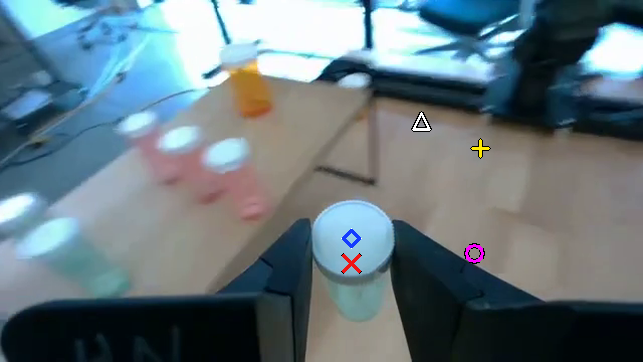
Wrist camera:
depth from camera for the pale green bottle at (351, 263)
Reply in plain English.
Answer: The depth at the pale green bottle at (351, 263) is 94 millimeters.
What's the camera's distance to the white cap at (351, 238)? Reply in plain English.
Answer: The distance from the camera to the white cap at (351, 238) is 99 millimeters.
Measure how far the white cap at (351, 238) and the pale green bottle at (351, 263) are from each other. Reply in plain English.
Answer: The white cap at (351, 238) and the pale green bottle at (351, 263) sit about 8 millimeters from each other.
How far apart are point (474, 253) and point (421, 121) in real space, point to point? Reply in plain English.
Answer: Measured in 3D, the distance from point (474, 253) to point (421, 121) is 259 millimeters.
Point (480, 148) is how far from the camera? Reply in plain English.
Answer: The depth at point (480, 148) is 486 millimeters.
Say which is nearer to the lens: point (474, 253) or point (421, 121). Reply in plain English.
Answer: Of point (474, 253) and point (421, 121), the one in front from the camera's view is point (474, 253).
